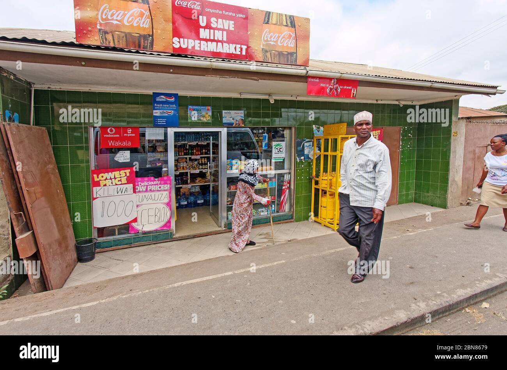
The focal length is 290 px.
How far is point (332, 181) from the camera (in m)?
6.34
